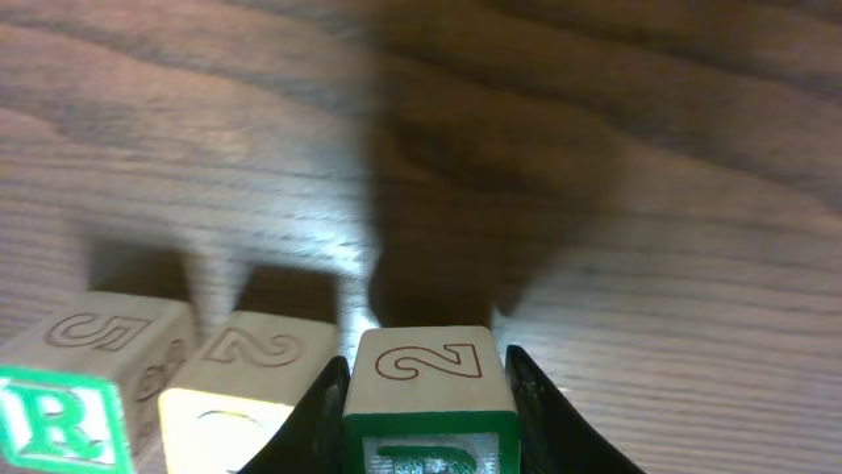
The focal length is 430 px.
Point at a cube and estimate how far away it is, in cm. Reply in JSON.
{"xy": [430, 412], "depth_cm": 6.5}
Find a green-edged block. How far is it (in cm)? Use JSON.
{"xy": [62, 436], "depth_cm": 9.2}
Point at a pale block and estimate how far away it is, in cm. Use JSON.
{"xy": [234, 393], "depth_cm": 8.4}
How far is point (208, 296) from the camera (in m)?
0.111
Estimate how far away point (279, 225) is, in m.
0.102
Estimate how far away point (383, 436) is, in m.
0.067
